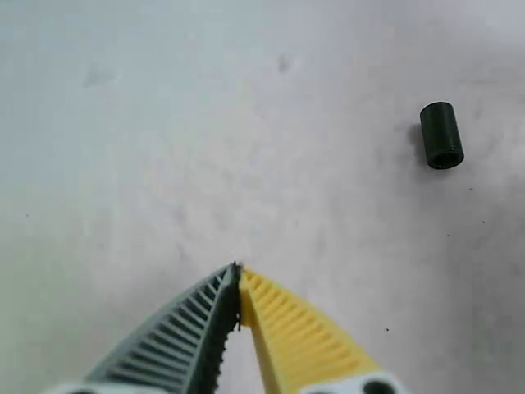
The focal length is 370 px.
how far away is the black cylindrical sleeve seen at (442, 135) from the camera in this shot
approximately 19.8 cm
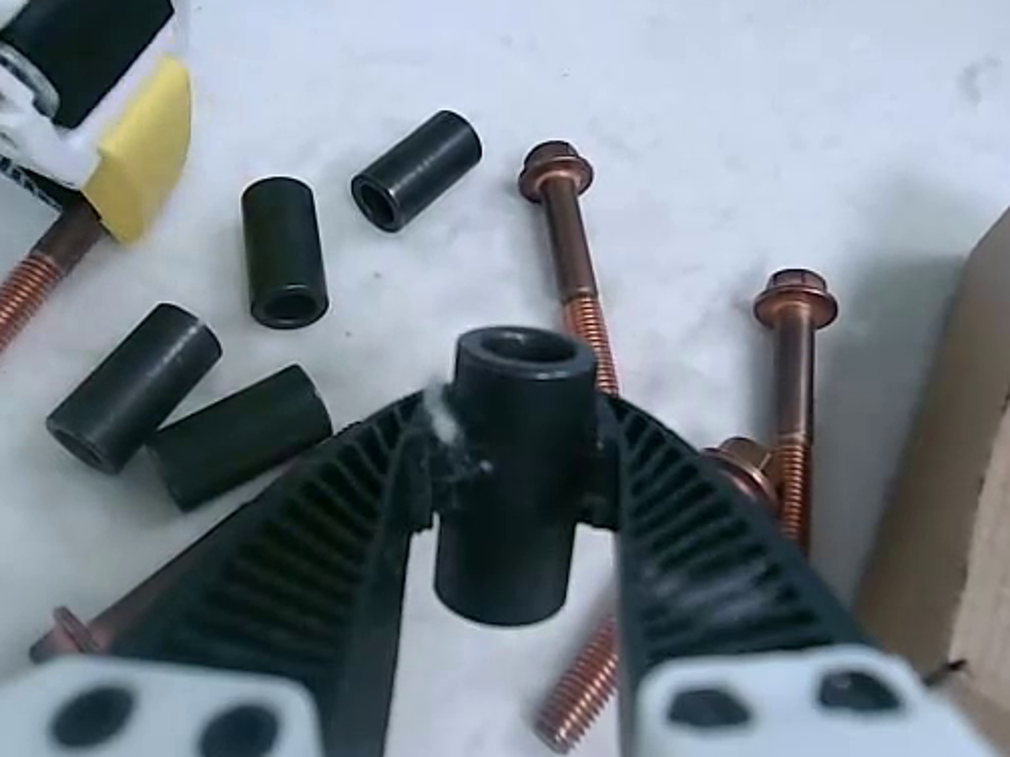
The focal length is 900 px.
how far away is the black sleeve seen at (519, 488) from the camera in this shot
approximately 12.3 cm
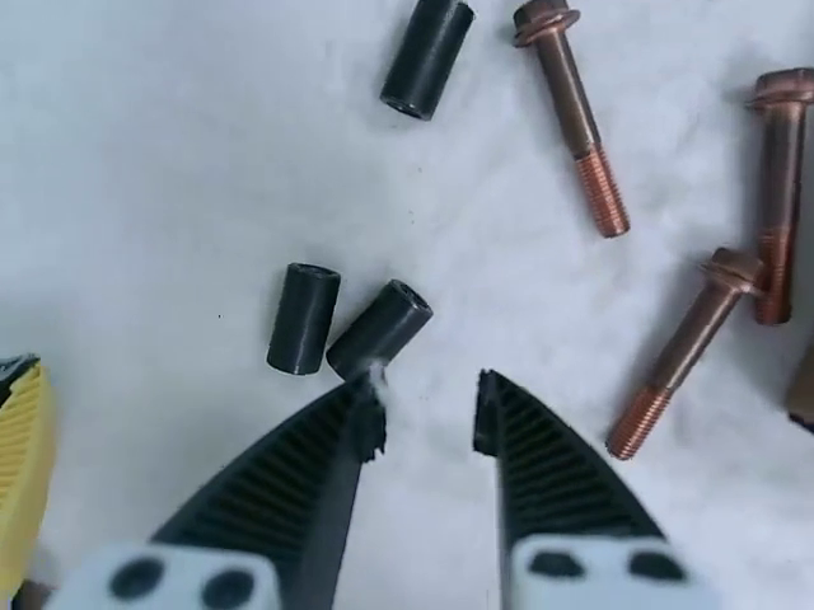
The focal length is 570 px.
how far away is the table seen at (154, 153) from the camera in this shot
approximately 19.8 cm
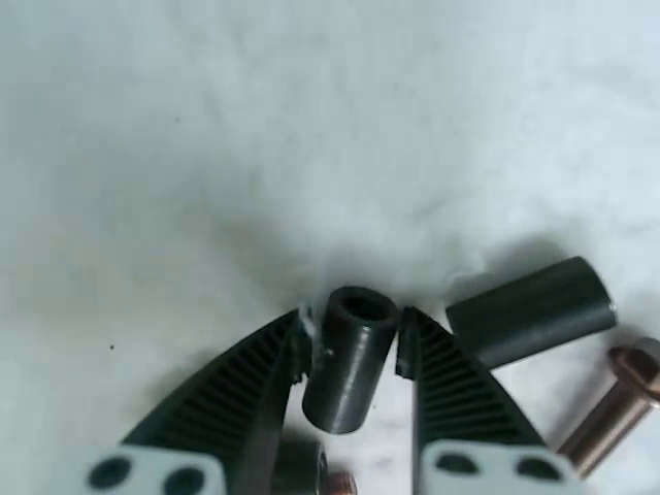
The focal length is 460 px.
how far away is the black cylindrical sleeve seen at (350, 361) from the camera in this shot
approximately 11.3 cm
